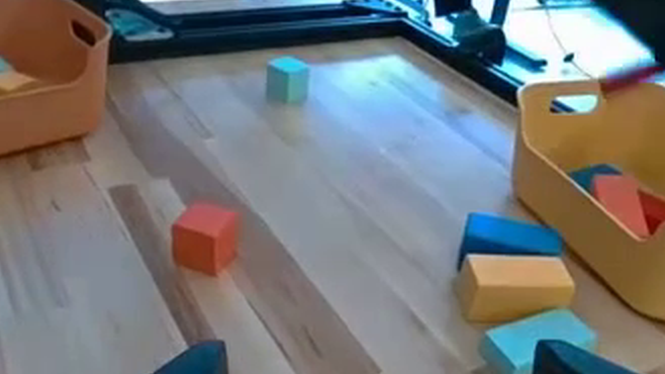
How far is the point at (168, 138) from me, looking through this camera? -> 54.2 centimeters
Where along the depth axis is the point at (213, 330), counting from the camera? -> 35.9 centimeters
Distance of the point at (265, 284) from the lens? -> 39.7 centimeters
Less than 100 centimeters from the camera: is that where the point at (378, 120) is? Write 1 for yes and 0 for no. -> 1
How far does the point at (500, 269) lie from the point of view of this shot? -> 38.4 centimeters
